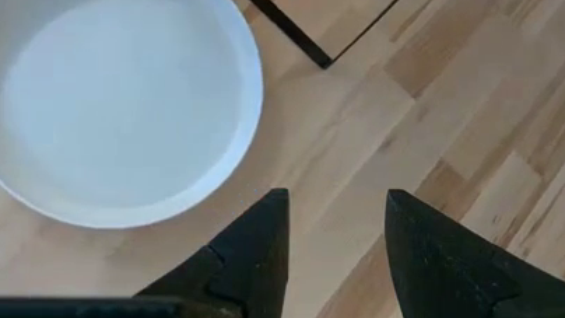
Q1. Camera distance of pixel <165, 269>?
A. 8 inches
B. 12 inches
A1. B. 12 inches

Q2. Camera distance of pixel <171, 133>?
A. 51 inches
B. 104 inches
C. 13 inches
D. 25 inches
A2. C. 13 inches

Q3. Camera distance of pixel <230, 234>?
A. 2 inches
B. 3 inches
C. 1 inch
A3. B. 3 inches

Q4. Camera distance of pixel <530, 261>?
A. 14 inches
B. 23 inches
A4. A. 14 inches

Q5. Camera distance of pixel <467, 185>?
A. 26 inches
B. 14 inches
C. 8 inches
D. 47 inches
A5. B. 14 inches

Q6. Camera distance of pixel <554, 11>?
A. 3 inches
B. 5 inches
C. 9 inches
D. 15 inches
A6. D. 15 inches

